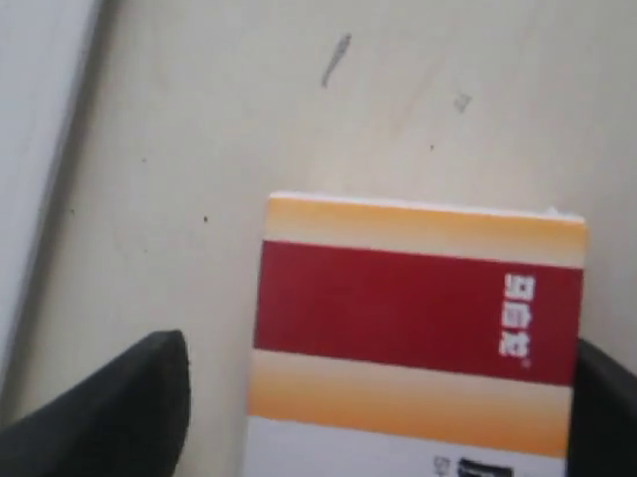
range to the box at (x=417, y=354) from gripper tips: 3cm
